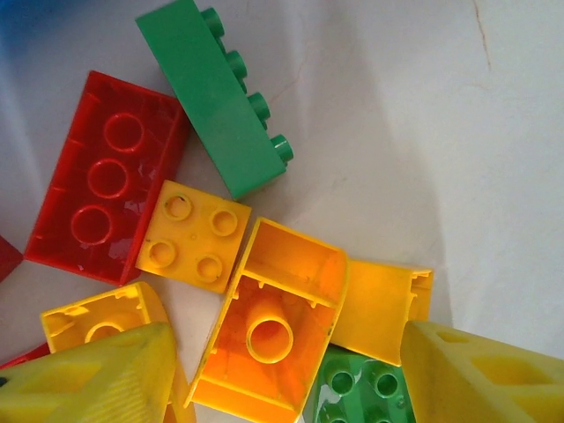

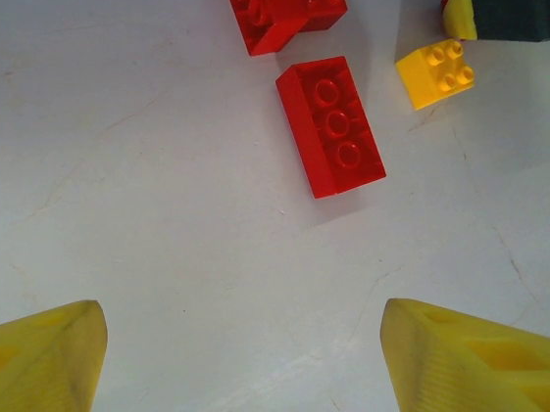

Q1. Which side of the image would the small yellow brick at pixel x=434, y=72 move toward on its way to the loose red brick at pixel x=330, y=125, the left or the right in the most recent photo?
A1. left

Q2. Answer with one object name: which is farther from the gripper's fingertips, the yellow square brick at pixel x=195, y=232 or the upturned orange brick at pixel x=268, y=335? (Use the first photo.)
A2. the yellow square brick

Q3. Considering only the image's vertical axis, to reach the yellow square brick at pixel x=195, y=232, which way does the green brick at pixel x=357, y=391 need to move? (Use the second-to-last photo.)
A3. up

